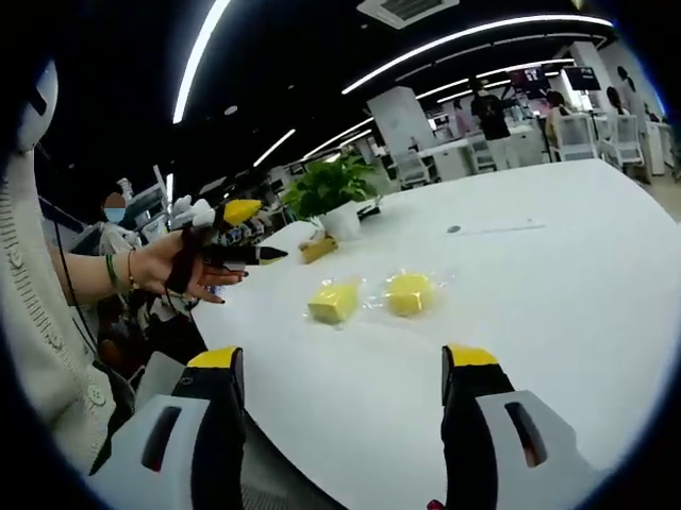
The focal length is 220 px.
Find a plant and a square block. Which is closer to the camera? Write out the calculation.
Plant: at (328, 187), depth ≈ 77.0 cm
Square block: at (333, 302), depth ≈ 42.0 cm
Compare the depths: 42.0 < 77.0
Closer to the camera: square block
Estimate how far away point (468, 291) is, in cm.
33.0
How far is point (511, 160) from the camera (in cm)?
199.7
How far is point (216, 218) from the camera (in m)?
0.241
